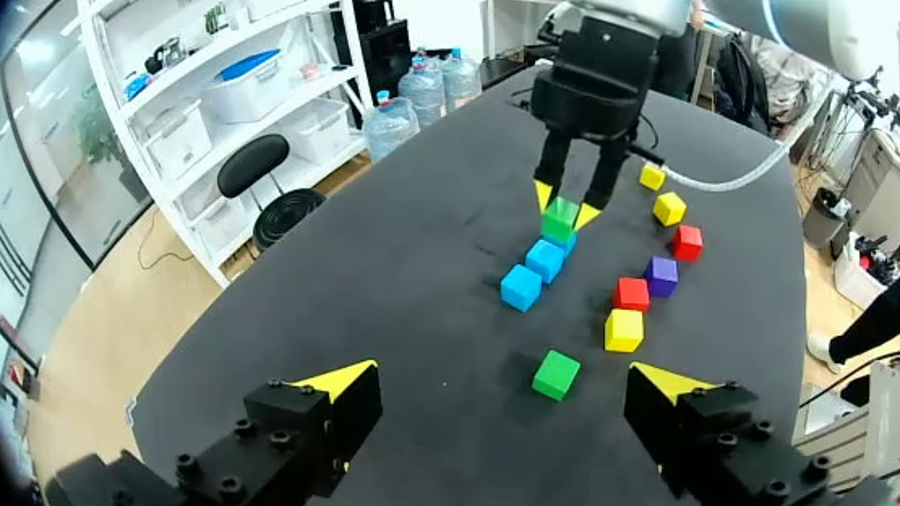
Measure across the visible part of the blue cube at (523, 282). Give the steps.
Physical size ≈ 3.9 cm
Opposite edges: (511, 304), (531, 270)
Size in the image = √((531 − 511)² + (304 − 270)²) = 39 px
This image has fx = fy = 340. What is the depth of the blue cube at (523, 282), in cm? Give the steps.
Depth = focal length × physical size ÷ size in the image = 340 × 3.9 ÷ 39 = 34.0 cm
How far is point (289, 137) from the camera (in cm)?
146.7
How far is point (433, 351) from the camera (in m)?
0.315
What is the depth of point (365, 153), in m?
1.796
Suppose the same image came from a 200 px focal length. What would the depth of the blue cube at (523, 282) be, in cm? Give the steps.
Depth = focal length × physical size ÷ size in the image = 200 × 3.9 ÷ 39 = 20.0 cm
